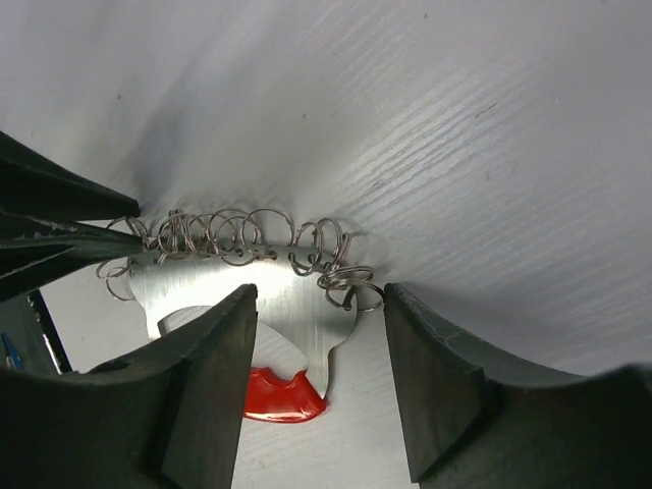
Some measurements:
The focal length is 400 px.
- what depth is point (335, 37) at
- 15.0 cm
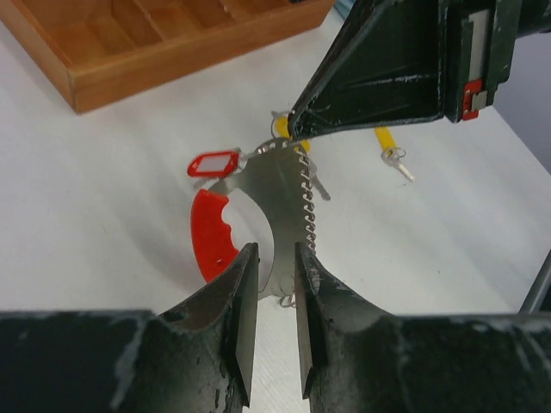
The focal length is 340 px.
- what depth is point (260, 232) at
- 30.5 cm
